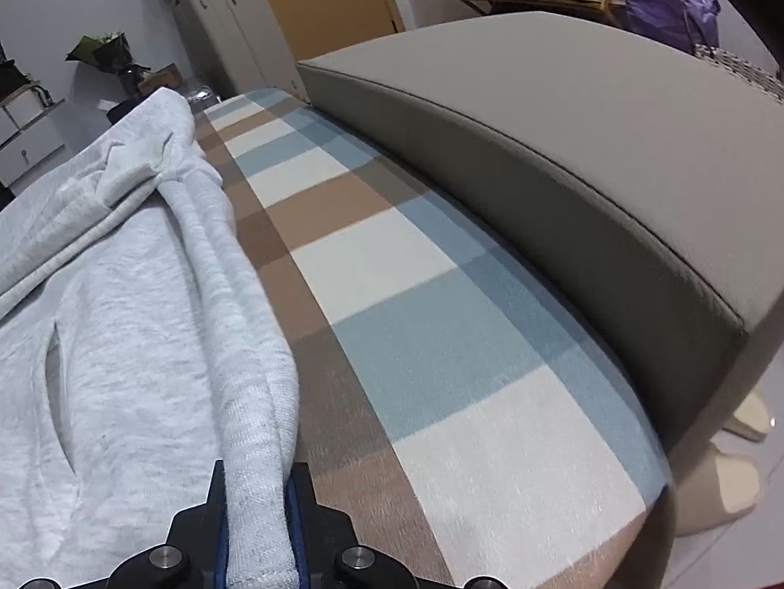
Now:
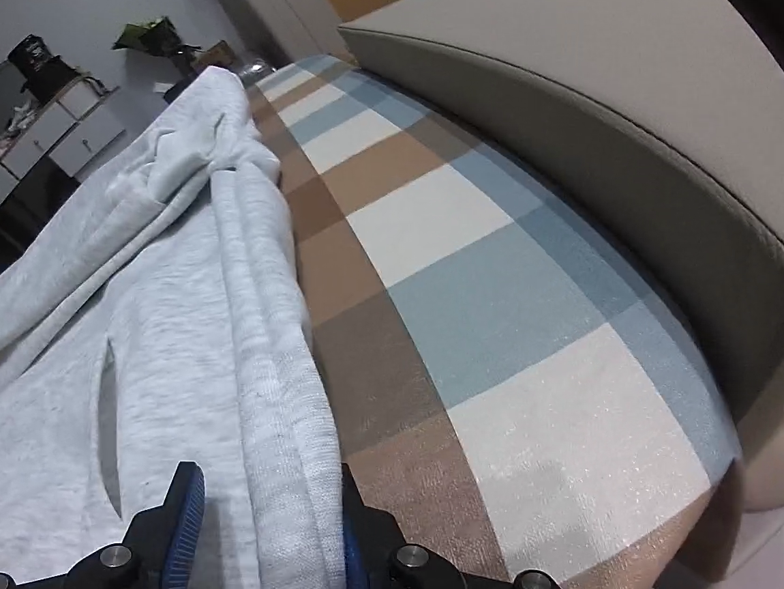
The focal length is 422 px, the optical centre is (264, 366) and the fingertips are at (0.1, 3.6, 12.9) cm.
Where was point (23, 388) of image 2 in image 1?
out of view
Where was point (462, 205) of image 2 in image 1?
[407, 248]
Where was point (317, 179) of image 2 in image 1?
[262, 212]
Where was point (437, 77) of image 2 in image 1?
[389, 121]
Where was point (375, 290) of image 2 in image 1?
[319, 326]
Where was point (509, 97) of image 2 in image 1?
[461, 148]
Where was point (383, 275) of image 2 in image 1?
[327, 312]
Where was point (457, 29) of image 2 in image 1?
[415, 78]
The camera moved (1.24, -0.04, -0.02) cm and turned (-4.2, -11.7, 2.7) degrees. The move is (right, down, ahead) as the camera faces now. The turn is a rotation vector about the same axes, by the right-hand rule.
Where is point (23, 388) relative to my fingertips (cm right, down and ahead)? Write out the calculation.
In image 1: out of view, so can't triangulate
Depth by eye ≈ 27.3 cm
Right of the camera ≈ -17.6 cm
Down from the camera ≈ 1.6 cm
Offset = (right, down, depth) − fingertips = (-17.6, 1.6, 27.3) − (0.1, 3.6, 12.9) = (-17.7, -2.0, 14.4) cm
Would the fingertips close on that exact spot? no
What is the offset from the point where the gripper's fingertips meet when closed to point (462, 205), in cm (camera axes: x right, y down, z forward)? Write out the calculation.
In image 1: (407, 248)
Lens distortion: too large to triangulate
Depth by eye ≈ 17.2 cm
Right of the camera ≈ 9.3 cm
Down from the camera ≈ -7.6 cm
Offset = (right, down, depth) − fingertips = (9.3, -7.6, 17.2) − (0.1, 3.6, 12.9) = (9.2, -11.2, 4.3) cm
Would the fingertips close on that exact spot? no
